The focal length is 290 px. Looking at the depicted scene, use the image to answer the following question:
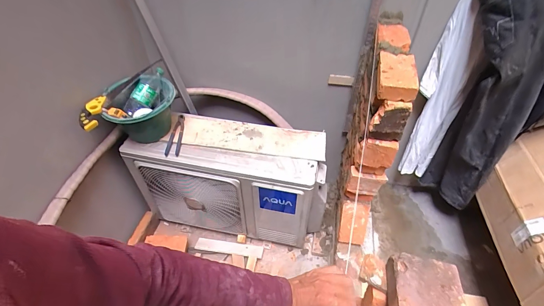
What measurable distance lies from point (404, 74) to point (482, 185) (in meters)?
0.680

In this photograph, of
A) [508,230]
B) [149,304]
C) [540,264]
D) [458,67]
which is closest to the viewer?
[149,304]

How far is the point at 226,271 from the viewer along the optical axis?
1.378 feet

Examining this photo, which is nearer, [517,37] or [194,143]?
[517,37]

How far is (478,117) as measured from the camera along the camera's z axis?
108.0 cm

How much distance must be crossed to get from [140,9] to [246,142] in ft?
1.866

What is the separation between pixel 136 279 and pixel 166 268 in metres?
0.056

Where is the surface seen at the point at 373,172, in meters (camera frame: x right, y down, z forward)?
(0.350, 0.067, 1.000)

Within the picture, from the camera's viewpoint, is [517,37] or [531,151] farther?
[531,151]

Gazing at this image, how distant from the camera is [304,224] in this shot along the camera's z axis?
1.261 m

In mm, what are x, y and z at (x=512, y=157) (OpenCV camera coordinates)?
(913, 15, 1097)

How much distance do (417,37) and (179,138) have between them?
1.011 meters

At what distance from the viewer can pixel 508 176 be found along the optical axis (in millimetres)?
1069

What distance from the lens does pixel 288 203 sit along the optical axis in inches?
45.52

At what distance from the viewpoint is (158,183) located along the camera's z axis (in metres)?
1.214

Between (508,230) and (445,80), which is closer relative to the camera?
(508,230)

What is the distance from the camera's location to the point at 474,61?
1079 millimetres

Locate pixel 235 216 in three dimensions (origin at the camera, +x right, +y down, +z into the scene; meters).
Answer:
(-0.167, 0.288, 1.313)

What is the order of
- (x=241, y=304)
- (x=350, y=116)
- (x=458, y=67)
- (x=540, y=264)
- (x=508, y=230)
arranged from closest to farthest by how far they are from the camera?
(x=241, y=304) → (x=540, y=264) → (x=508, y=230) → (x=458, y=67) → (x=350, y=116)

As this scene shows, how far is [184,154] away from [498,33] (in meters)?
1.135

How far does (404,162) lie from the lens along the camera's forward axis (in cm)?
138.6

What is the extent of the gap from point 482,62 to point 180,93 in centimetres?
117.5

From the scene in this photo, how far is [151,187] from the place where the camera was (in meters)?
1.255
